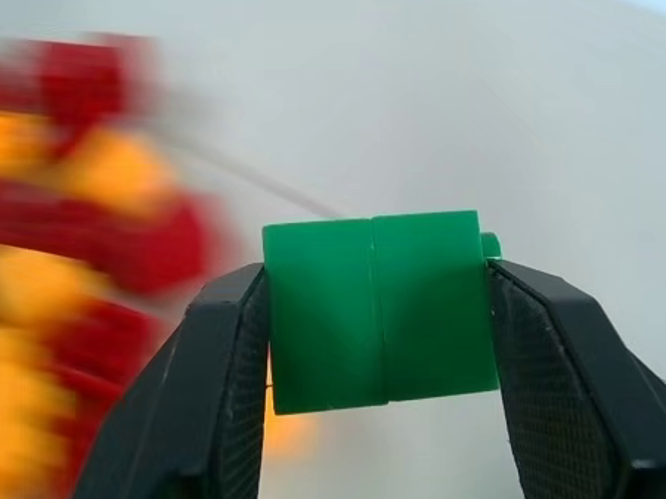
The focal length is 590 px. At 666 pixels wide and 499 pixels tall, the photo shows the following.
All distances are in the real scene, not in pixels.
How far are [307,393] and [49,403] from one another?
0.13 m

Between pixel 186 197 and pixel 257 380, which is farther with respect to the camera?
pixel 186 197

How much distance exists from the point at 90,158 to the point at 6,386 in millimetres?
102

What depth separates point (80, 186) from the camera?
237 mm

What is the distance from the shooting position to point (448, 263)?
0.10 m

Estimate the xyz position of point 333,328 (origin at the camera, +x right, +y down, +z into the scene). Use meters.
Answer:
(0.000, 0.013, 0.097)

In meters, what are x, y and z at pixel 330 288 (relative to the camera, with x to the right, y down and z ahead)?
(0.000, 0.006, 0.097)

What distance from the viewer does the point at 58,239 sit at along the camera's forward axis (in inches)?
8.78

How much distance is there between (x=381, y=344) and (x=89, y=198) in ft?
0.58

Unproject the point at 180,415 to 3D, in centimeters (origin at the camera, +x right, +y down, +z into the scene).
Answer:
(-1.6, 1.7, 6.2)

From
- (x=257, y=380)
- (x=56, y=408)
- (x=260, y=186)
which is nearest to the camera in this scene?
(x=257, y=380)

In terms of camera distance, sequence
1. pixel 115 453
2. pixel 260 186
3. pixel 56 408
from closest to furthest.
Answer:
pixel 115 453 → pixel 56 408 → pixel 260 186

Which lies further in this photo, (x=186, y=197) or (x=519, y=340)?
(x=186, y=197)

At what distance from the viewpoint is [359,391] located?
97mm

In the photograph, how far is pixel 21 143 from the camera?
0.25 meters

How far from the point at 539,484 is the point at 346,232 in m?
0.05

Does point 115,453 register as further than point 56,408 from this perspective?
No

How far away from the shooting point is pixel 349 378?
0.10 meters

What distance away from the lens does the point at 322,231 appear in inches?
3.86

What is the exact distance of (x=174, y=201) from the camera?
0.25 metres

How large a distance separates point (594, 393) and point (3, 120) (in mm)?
260

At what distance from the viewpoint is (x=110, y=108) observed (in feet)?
0.89
